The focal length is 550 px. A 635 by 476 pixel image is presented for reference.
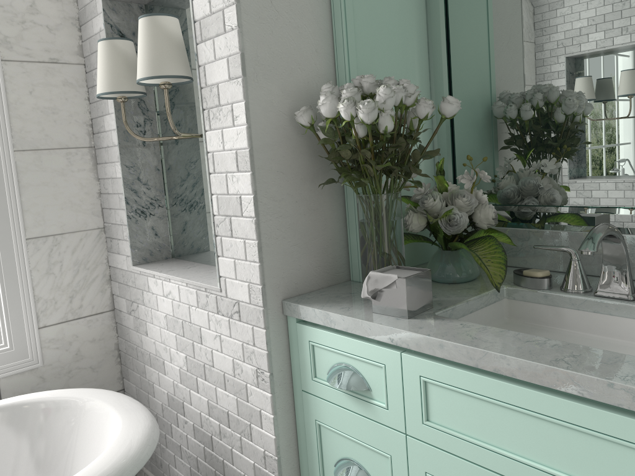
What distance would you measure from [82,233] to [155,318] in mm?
565

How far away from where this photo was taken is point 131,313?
7.87 ft

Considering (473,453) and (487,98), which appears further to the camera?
(487,98)

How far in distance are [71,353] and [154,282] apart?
61 cm

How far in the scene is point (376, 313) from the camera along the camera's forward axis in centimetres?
146

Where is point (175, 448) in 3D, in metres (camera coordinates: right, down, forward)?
(-0.58, 0.95, 2.23)

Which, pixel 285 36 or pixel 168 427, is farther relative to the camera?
pixel 168 427

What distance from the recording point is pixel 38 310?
91.9 inches

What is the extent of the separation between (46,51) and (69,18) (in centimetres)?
18

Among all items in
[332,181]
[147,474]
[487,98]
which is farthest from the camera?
[147,474]

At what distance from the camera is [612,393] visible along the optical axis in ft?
3.15

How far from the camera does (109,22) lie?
2213 millimetres

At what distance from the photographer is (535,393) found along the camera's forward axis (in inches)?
42.4

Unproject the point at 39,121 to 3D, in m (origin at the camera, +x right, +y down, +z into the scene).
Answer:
(-1.17, -0.39, 2.31)

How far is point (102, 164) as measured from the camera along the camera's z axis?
243 cm

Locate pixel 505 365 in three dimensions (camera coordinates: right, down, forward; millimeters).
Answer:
(381, 306, 1111)

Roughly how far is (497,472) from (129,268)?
170 cm

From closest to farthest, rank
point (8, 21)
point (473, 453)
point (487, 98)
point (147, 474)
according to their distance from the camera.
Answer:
point (473, 453) < point (487, 98) < point (8, 21) < point (147, 474)

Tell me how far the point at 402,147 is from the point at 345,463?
35.2 inches

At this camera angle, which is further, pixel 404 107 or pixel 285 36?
pixel 285 36

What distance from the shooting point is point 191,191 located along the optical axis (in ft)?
7.31

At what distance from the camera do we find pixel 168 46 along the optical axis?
1740mm

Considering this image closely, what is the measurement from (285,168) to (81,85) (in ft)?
4.22
